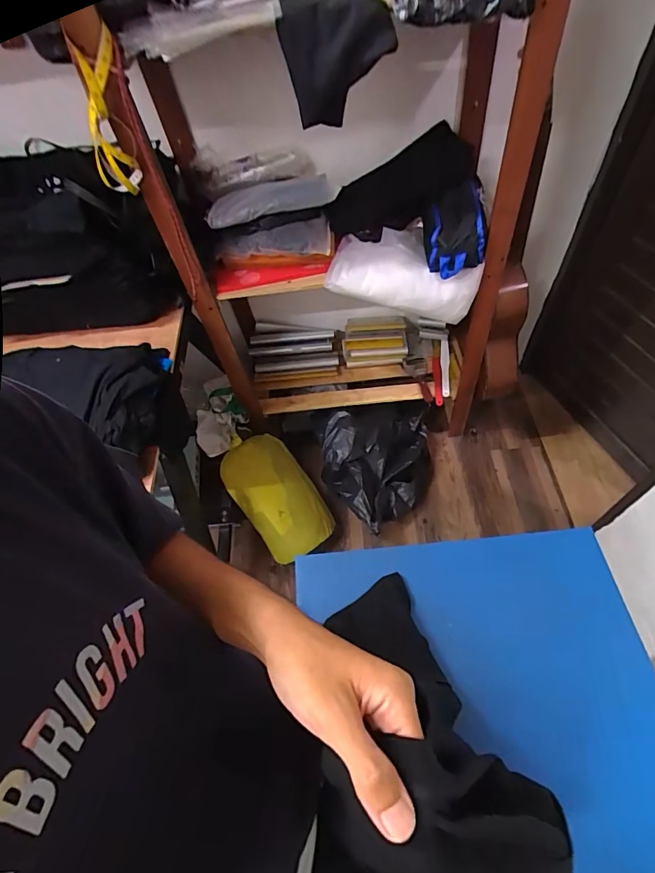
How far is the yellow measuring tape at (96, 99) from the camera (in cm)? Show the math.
Edges: (101, 32), (138, 193)
True span ≈ 29.1 cm
Span in pixels = √((138 - 101)² + (193 - 32)²) = 165 px
Focal length ≈ 430 px
Distance from the camera = focal length · true span / span in pixels = 430 · 29.1 / 165 = 75.8 cm
